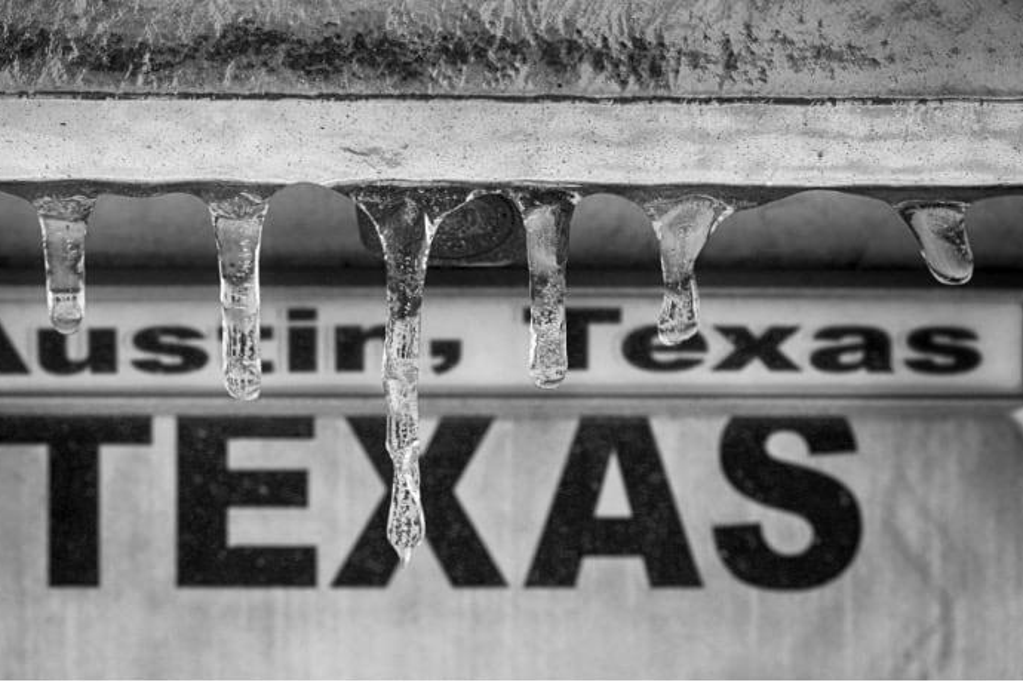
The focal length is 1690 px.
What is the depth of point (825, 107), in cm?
14.4
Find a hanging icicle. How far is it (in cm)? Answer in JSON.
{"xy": [404, 358], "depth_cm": 15.9}
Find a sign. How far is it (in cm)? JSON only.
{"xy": [481, 349], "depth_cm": 20.7}
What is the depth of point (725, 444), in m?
0.210
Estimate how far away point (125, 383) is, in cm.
20.8
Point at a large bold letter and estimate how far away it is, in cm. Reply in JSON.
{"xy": [614, 532], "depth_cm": 21.1}
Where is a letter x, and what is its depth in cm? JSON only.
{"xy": [435, 503], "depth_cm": 21.0}
